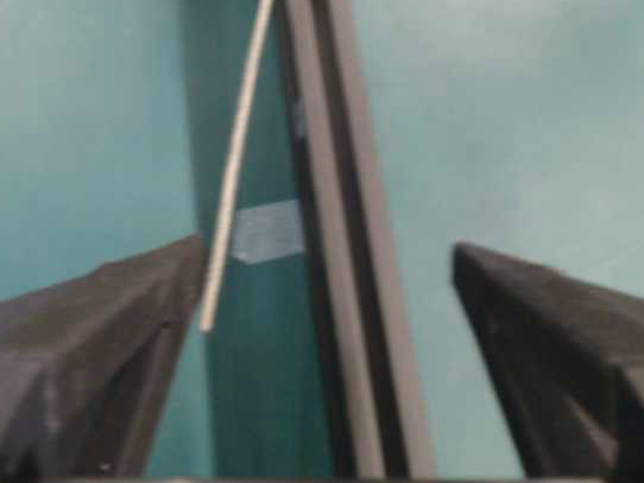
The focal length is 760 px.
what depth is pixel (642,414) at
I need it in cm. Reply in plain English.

Around 8.8cm.

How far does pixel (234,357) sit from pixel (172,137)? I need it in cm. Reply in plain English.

That's roughly 7.3cm.

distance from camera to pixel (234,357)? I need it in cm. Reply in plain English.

Roughly 21.1cm.

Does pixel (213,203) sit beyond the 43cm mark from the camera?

no

